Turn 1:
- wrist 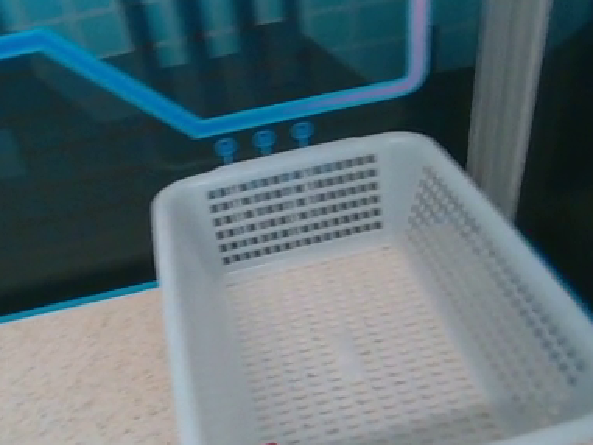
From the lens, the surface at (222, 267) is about 0.60 metres away.
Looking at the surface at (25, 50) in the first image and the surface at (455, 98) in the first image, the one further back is the surface at (455, 98) in the first image.
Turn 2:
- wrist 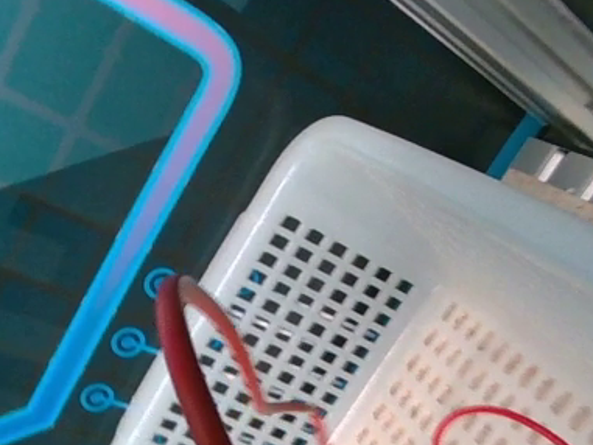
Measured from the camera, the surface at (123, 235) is 0.28 metres away.
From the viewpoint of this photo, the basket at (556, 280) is 0.17 metres away.
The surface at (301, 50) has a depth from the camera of 0.28 metres.
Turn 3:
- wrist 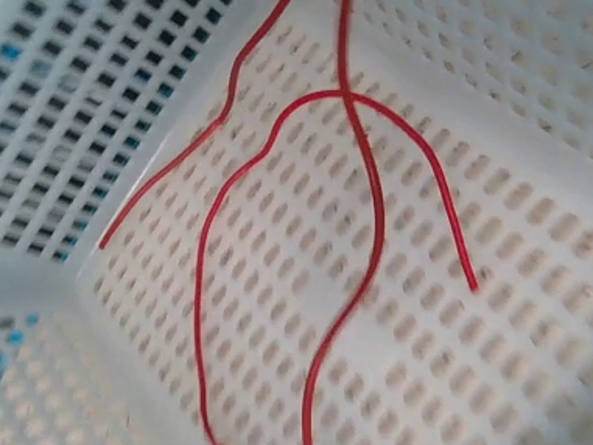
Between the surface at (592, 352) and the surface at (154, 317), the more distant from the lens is the surface at (154, 317).
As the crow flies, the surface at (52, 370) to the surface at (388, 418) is 0.16 metres.
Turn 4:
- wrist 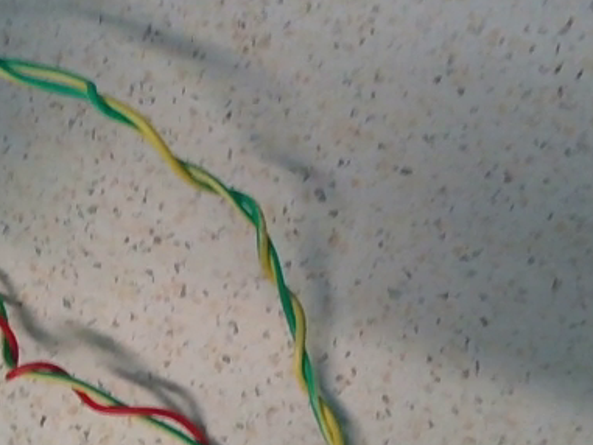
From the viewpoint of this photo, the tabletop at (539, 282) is 0.18 metres away.
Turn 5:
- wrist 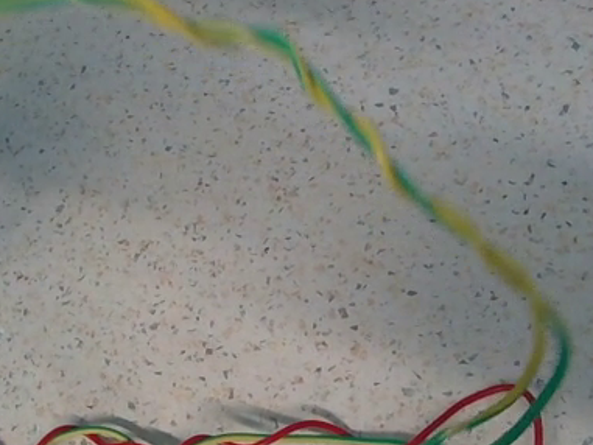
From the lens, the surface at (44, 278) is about 0.29 metres away.
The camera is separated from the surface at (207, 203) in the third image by 0.29 metres.
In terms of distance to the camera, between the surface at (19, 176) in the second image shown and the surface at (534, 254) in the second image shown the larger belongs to the surface at (19, 176) in the second image shown.
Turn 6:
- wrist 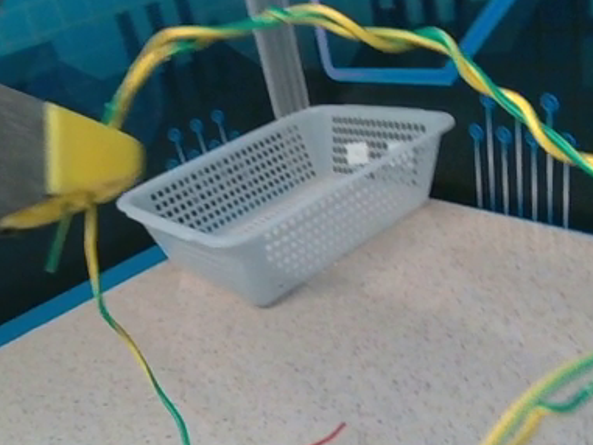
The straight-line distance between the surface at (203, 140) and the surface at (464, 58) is 0.38 metres.
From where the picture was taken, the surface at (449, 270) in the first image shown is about 0.53 metres away.
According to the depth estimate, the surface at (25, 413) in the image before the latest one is 0.26 metres from the camera.
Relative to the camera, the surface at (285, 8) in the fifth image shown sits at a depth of 0.32 metres.
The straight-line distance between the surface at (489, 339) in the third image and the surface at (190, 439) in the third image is 0.14 metres.
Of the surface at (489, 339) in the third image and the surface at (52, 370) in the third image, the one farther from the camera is the surface at (52, 370) in the third image.
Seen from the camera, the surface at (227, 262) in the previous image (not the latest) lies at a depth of 0.27 metres.
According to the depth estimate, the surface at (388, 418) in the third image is 0.23 metres from the camera.
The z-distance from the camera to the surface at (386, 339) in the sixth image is 0.54 metres.
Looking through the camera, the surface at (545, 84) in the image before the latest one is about 0.27 metres away.
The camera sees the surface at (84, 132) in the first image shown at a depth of 0.53 metres.
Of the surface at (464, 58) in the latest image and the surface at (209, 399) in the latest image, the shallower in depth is the surface at (209, 399) in the latest image.
